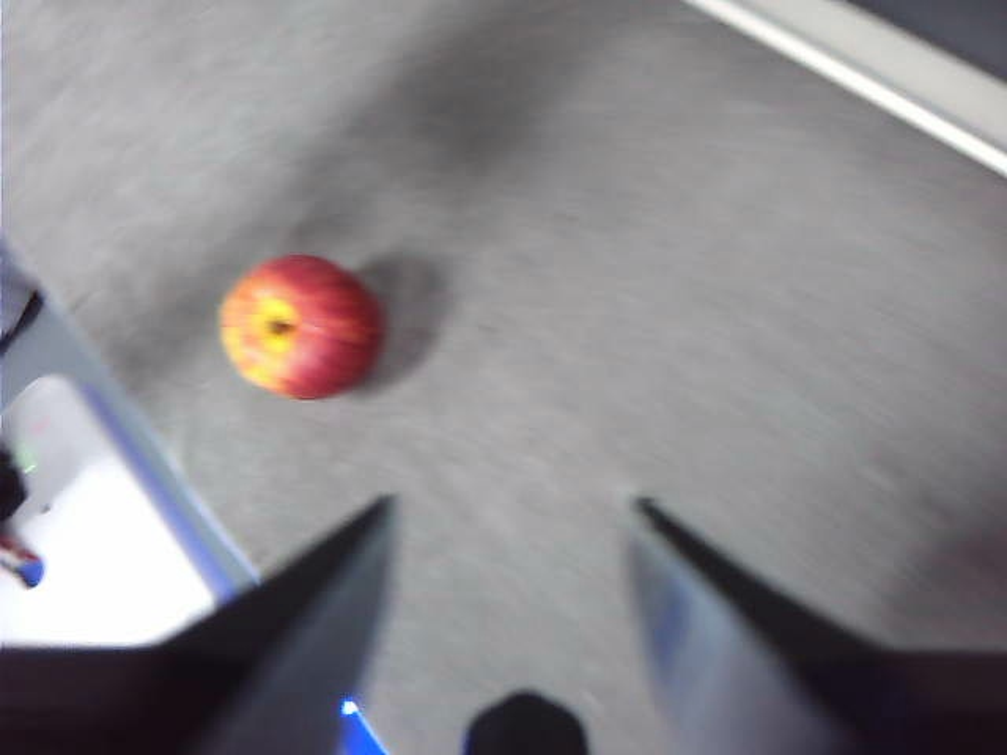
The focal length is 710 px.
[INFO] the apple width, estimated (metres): 0.077
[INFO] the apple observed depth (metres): 0.338
